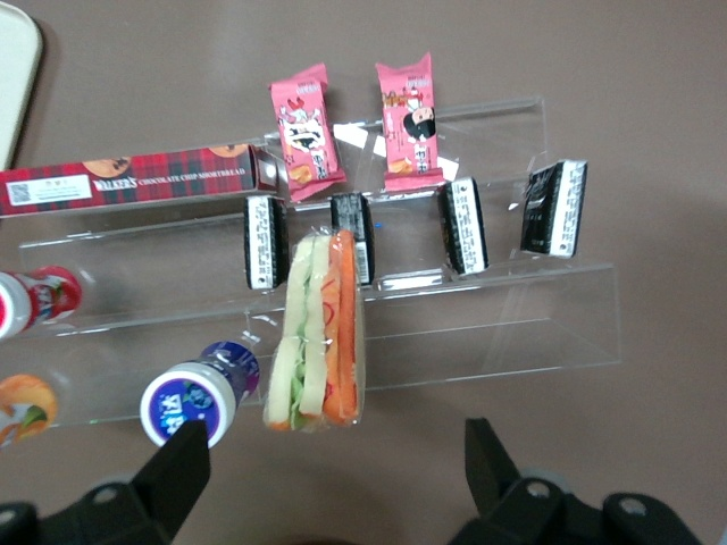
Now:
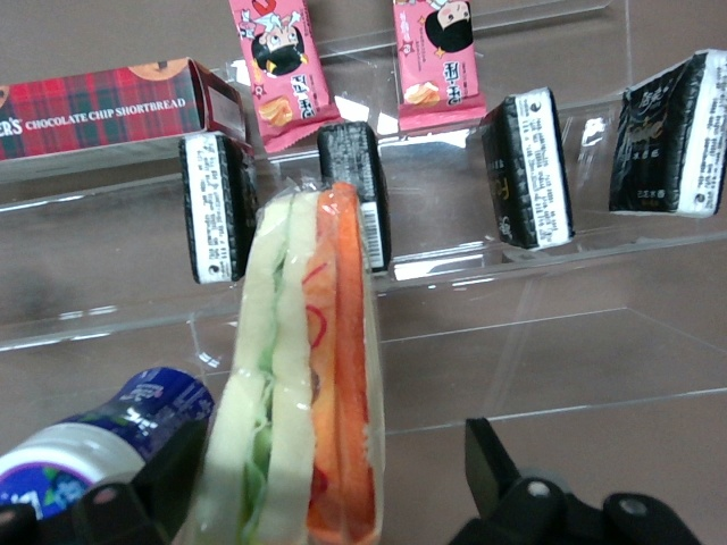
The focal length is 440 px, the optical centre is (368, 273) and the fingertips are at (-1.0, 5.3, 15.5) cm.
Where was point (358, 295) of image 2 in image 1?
[352, 298]
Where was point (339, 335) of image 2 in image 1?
[340, 318]
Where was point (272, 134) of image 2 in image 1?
[296, 188]
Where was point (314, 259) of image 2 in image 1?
[327, 276]
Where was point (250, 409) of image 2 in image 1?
[293, 353]
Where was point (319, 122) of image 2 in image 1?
[330, 180]
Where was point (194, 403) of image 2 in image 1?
[248, 363]
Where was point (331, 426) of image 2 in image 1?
[335, 363]
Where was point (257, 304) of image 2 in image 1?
[295, 301]
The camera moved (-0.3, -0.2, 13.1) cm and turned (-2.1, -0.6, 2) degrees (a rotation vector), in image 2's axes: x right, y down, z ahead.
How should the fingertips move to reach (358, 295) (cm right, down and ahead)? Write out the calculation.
In image 1: (352, 298)
Lens distortion: small
Corrected for the turn = (352, 298) rotated by (2.1, 0.6, -2) degrees = (357, 282)
Shift in y = 282 − 295 = -13 px
Pixels from centre = 282 − 273 = 9 px
Depth = (focal length × move down − pixels from centre × move ahead) ÷ shift = (440 × (-0.2) − 9 × 13.1) ÷ (-13) = (-88 − 117.9) ÷ (-13) = -205.9 ÷ (-13) = 15.8 cm
Right of the camera = (x − centre x) × depth ÷ focal length = (358 − 368) × 15.8 ÷ 440 = -0.4 cm
Down from the camera = (y − centre y) × depth ÷ focal length = (295 − 273) × 15.8 ÷ 440 = 0.8 cm
From the fingertips = (right, down, depth) − fingertips = (-0.4, 0.8, 15.8) − (-1.0, 5.3, 15.5) = (0.6, -4.5, 0.3) cm
Would closing now pinch that exact spot? no
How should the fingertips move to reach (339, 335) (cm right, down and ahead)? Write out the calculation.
In image 1: (340, 318)
Lens distortion: small
Corrected for the turn = (340, 318) rotated by (2.1, 0.6, -2) degrees = (346, 303)
Shift in y = 303 − 335 = -32 px
Pixels from centre = 303 − 273 = 30 px
Depth = (focal length × move down − pixels from centre × move ahead) ÷ shift = (440 × (-0.2) − 30 × 13.1) ÷ (-32) = (-88 − 393) ÷ (-32) = -481 ÷ (-32) = 15.0 cm
Right of the camera = (x − centre x) × depth ÷ focal length = (339 − 368) × 15.0 ÷ 440 = -1.0 cm
Down from the camera = (y − centre y) × depth ÷ focal length = (335 − 273) × 15.0 ÷ 440 = 2.1 cm
From the fingertips = (right, down, depth) − fingertips = (-1.0, 2.1, 15.0) − (-1.0, 5.3, 15.5) = (0.0, -3.2, -0.5) cm
Would closing now pinch that exact spot? no
